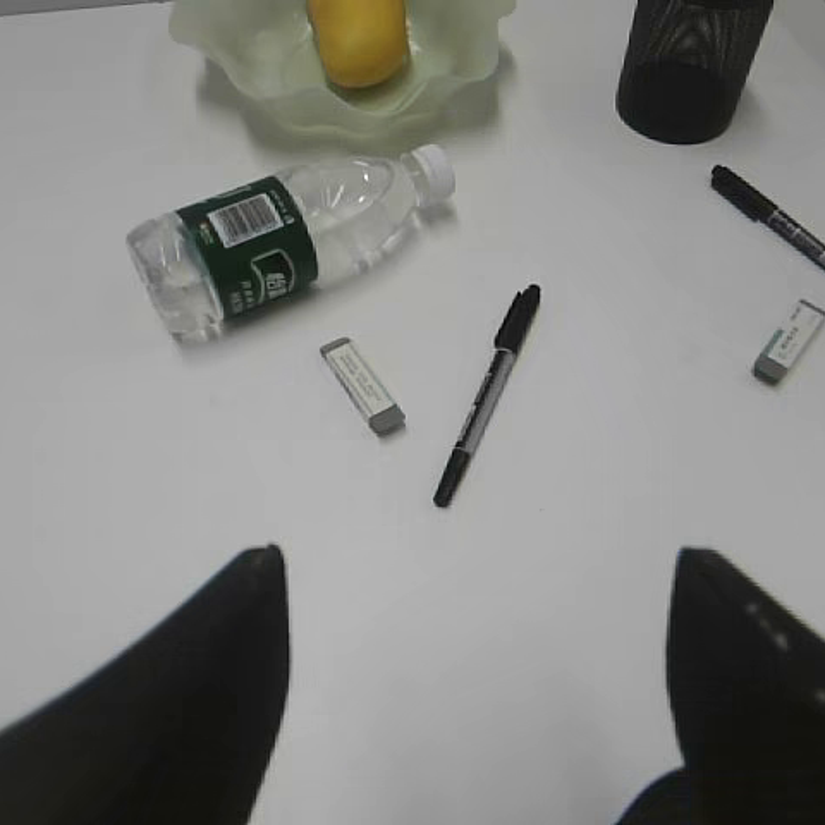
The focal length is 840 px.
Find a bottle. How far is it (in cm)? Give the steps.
Pixel: (222, 256)
Edge pixels: (148, 291), (452, 177)
Apparent span = sqrt((452 - 148)^2 + (291 - 177)^2) = 325 px
Physical span: about 17.3 cm
Distance from the camera = focal length * physical span / apparent span = 840 * 17.3 / 325 = 44.7 cm
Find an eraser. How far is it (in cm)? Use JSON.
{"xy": [341, 353], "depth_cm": 42.7}
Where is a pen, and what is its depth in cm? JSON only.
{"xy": [726, 181], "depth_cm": 51.0}
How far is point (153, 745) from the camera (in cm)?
7.5
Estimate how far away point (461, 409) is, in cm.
42.0
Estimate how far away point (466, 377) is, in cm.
43.2
